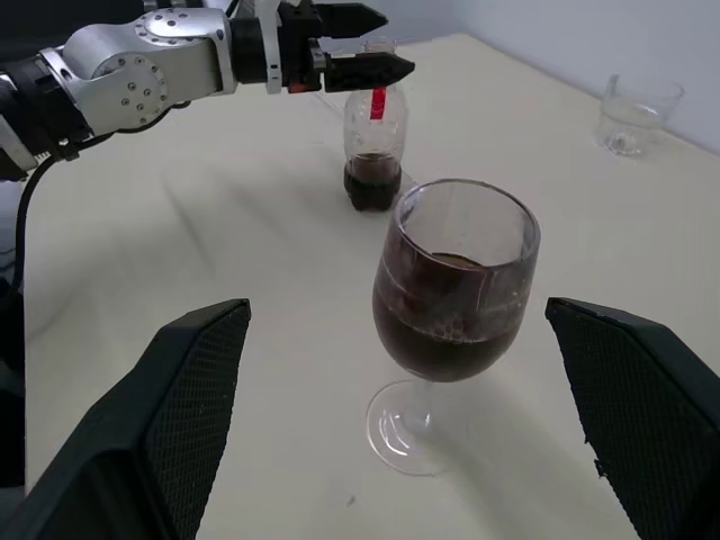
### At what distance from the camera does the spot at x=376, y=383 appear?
about 32.5 centimeters

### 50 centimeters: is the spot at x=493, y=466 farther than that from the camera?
no

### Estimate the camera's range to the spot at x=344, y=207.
about 46.4 centimeters

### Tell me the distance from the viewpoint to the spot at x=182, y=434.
about 6.7 centimeters

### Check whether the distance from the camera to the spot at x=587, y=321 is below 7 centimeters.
no

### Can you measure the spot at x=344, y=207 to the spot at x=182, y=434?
about 40.7 centimeters

